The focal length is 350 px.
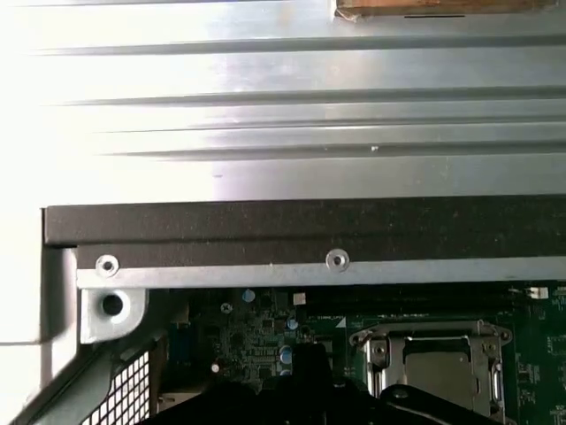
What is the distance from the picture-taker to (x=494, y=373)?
21.2cm

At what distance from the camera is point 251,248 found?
0.244 feet

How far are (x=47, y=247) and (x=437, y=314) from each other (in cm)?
21.3

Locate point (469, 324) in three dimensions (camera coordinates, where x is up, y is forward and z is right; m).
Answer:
(-0.067, 0.218, 0.117)

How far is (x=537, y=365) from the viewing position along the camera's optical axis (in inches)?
8.61

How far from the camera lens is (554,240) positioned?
0.075 m

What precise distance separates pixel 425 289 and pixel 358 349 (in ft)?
0.185

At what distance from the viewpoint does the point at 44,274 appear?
2.93 inches

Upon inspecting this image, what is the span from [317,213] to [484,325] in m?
0.198

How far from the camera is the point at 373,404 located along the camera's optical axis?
9.8cm

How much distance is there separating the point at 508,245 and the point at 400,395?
0.185 ft

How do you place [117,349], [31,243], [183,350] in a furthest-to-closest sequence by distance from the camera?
[183,350], [117,349], [31,243]

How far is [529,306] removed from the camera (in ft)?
0.725

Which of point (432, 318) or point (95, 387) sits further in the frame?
point (432, 318)

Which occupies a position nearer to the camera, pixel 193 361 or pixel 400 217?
pixel 400 217

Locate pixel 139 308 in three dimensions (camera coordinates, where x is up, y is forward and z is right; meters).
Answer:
(-0.020, 0.076, -0.031)

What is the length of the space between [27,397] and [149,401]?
0.399 ft

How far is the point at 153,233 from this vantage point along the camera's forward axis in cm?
7.4

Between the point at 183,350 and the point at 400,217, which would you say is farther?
the point at 183,350

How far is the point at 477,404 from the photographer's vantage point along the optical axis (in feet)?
0.689

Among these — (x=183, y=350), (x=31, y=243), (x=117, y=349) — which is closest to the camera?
(x=31, y=243)

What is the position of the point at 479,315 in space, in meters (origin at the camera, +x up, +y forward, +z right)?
(-0.062, 0.219, 0.125)
